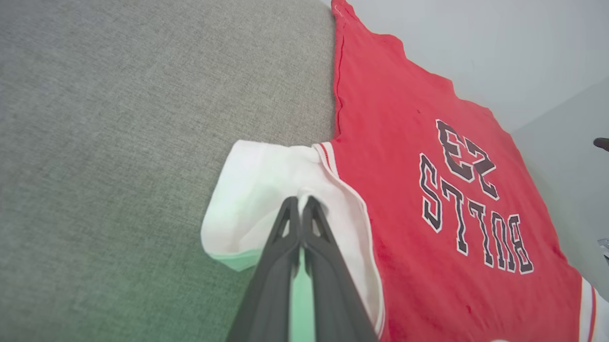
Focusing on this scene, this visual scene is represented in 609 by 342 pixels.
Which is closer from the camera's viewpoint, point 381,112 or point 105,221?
point 105,221

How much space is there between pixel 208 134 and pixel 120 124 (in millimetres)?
43

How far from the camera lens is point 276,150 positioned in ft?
0.49

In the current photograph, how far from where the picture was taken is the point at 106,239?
0.359 feet

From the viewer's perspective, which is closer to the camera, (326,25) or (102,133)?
(102,133)

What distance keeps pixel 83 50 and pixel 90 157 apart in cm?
6.6

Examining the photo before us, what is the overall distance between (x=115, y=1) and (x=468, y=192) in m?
0.32

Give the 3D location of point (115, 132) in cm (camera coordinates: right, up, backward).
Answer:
(-9.6, 2.0, -12.3)

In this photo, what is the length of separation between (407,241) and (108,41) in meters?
0.23

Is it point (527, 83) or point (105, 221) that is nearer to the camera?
point (105, 221)

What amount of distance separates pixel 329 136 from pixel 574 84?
2.381ft

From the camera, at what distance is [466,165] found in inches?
10.32

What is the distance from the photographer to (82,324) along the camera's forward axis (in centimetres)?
9.7

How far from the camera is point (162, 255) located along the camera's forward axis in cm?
11.7

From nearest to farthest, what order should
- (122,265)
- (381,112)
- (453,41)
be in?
(122,265), (381,112), (453,41)

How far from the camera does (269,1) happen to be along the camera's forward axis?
0.23 meters

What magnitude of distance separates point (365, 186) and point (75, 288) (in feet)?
0.52

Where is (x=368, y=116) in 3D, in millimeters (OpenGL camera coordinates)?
(54, 46, -207)

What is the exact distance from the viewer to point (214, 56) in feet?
0.55

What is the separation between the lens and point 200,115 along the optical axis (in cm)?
14.6

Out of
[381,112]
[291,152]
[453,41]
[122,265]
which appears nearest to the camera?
[122,265]

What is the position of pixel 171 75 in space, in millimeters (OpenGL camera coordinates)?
(-81, 59, -148)

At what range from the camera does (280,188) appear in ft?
0.45
